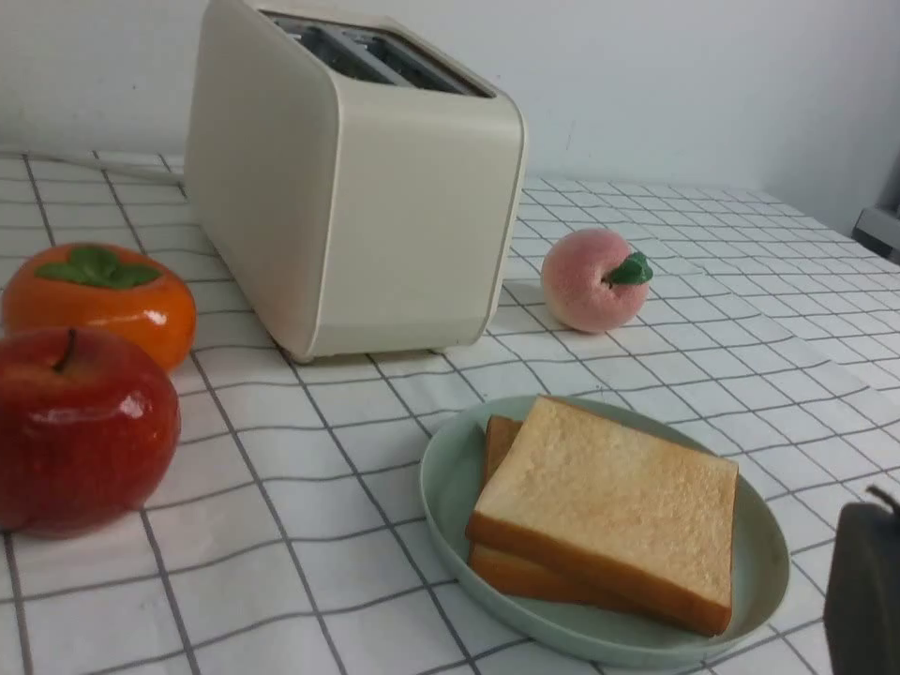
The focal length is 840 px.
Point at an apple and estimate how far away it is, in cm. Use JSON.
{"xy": [68, 401], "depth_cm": 29.4}
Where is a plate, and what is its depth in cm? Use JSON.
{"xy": [602, 636], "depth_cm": 34.1}
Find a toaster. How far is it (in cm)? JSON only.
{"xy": [356, 151], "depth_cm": 41.0}
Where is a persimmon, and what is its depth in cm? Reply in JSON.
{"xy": [85, 284], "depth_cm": 38.6}
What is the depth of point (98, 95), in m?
0.674
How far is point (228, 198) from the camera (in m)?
0.518
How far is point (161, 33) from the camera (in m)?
0.675
